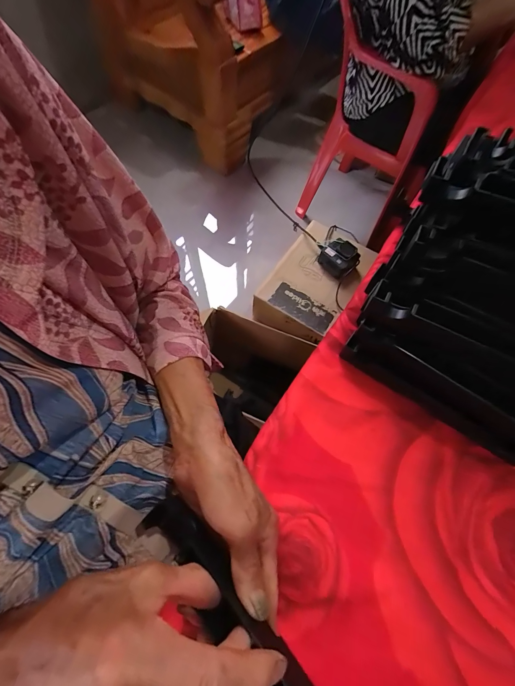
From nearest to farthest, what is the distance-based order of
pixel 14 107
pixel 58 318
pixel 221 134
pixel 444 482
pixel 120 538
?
pixel 14 107 → pixel 58 318 → pixel 120 538 → pixel 444 482 → pixel 221 134

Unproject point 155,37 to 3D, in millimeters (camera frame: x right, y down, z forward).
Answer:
(-358, -1079, 1034)

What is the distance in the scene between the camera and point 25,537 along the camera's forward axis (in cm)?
17.2

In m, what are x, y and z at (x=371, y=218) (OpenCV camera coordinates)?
(0.576, -0.631, 1.485)

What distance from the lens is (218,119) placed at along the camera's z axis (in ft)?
3.563

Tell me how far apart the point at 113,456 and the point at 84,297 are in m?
0.123

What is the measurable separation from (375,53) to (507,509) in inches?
36.01

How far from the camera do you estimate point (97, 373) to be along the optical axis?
215mm

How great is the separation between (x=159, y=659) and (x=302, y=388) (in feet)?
0.764

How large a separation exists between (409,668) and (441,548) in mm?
88

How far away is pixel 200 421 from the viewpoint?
23.9 cm

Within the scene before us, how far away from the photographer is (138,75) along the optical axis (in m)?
1.145

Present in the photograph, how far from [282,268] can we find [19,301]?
719 mm

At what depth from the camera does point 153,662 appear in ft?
0.428

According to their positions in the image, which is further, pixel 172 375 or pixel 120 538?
pixel 172 375

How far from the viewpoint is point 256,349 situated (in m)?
0.753

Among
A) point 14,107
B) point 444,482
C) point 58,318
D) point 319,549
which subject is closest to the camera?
point 14,107

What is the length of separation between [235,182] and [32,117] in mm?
1221

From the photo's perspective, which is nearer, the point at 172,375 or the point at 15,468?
the point at 15,468

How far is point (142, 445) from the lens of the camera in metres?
0.247

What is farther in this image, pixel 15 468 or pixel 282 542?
pixel 282 542

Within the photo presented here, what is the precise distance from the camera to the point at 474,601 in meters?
0.244

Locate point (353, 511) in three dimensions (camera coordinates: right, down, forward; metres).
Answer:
(0.088, 0.154, 0.269)
